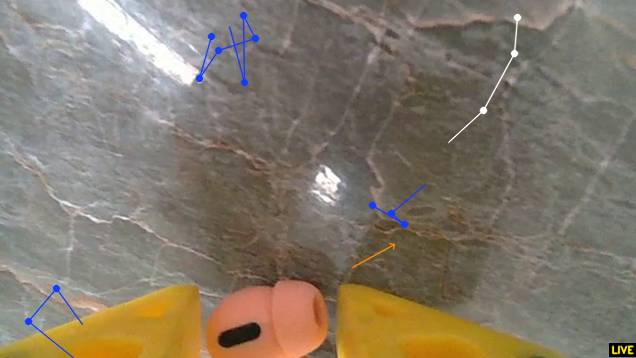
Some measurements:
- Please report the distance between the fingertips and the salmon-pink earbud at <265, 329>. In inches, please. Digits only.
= 0.3
